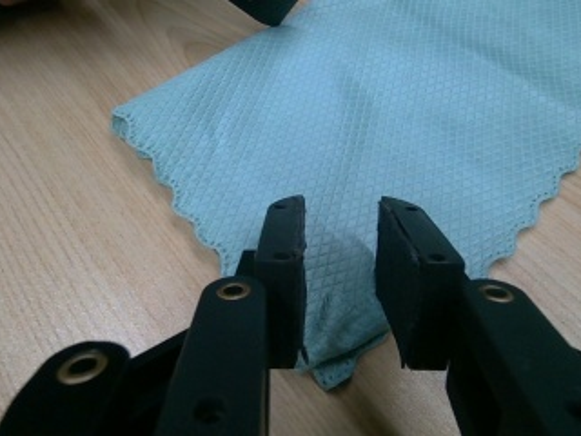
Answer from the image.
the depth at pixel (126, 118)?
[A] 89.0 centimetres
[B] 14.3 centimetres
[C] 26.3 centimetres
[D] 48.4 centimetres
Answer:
B
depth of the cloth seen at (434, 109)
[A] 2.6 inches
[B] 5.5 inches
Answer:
B
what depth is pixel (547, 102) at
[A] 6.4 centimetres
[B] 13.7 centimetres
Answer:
B
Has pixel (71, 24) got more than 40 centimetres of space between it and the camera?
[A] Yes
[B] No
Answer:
B
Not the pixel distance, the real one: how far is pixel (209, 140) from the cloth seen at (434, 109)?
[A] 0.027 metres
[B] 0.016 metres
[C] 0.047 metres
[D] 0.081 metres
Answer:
D
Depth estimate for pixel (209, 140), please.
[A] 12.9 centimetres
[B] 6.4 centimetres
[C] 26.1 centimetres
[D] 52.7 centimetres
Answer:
A
